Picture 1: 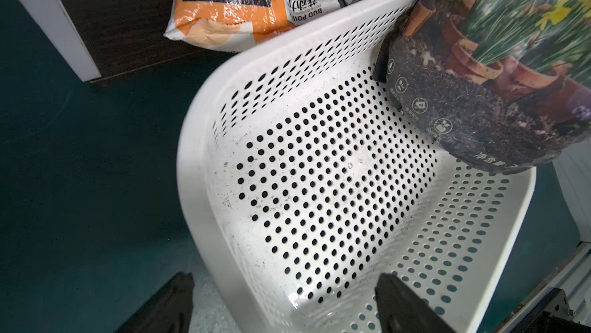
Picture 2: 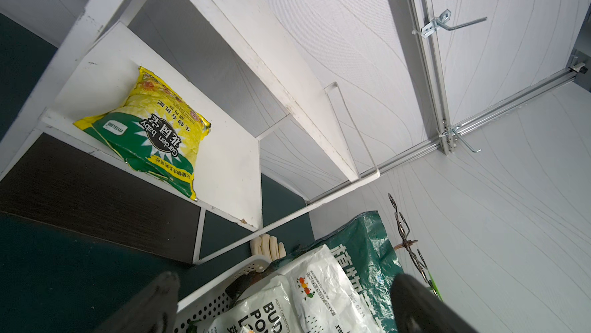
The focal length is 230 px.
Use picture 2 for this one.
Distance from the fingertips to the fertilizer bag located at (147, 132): 20 centimeters.
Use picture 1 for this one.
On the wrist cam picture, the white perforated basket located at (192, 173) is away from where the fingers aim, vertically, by 4 centimeters up.
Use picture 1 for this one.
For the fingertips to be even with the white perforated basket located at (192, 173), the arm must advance 3 centimeters.
